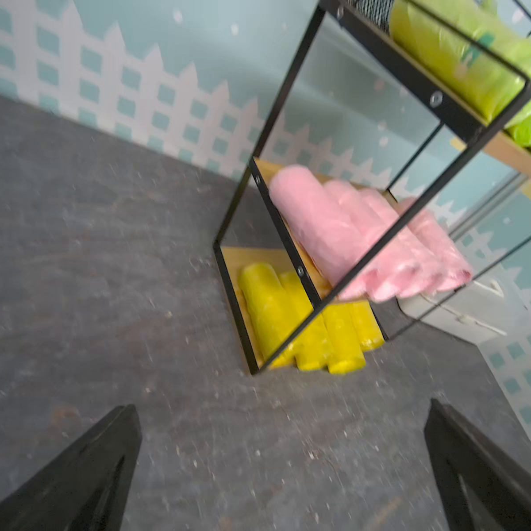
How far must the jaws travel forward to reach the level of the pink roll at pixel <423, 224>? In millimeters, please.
317 mm
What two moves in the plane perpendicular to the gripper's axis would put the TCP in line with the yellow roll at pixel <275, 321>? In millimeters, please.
2 mm left, 153 mm down
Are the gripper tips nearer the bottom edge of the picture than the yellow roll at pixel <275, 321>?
Yes
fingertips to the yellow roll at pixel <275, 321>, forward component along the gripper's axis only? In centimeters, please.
24.3 cm
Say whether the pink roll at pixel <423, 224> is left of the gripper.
No
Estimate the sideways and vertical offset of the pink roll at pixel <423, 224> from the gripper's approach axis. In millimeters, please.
198 mm right, 56 mm down
